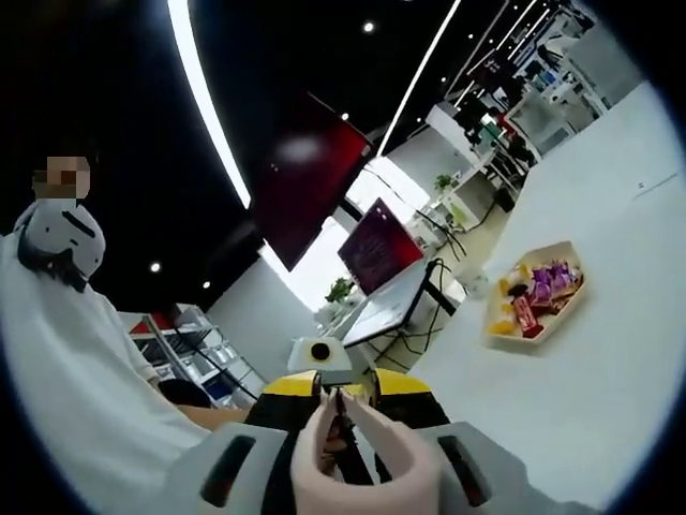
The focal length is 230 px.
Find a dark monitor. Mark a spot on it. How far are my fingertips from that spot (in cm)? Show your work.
Where the fingertips would meet: pixel (365, 358), depth: about 12.8 cm
Dark monitor: pixel (379, 247), depth: about 75.2 cm
Ahead = object depth - fingertip depth = 75.2 - 12.8 = 62.4 cm
Right of the fingertips: about 10.0 cm
Down from the fingertips: about -11.7 cm
Straight-line distance = sqrt(ahead^2 + right^2 + down^2) = sqrt(62.4^2 + 10.0^2 + (-11.7)^2) = 64.3 cm
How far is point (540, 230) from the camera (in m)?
0.392
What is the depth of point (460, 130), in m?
4.380
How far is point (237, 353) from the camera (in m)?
2.737
